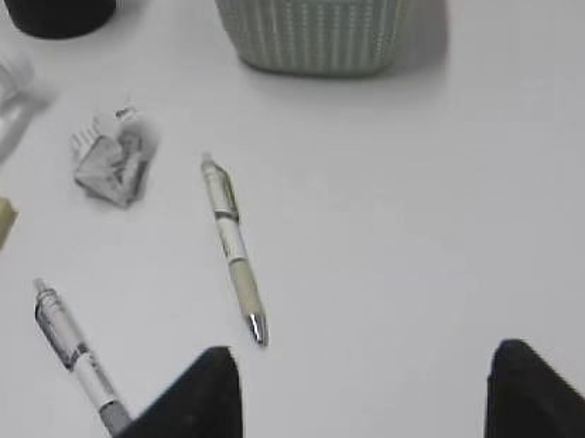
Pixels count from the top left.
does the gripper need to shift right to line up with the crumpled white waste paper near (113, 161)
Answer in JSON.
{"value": false}
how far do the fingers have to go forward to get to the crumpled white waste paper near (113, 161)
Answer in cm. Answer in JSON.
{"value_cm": 31.0}
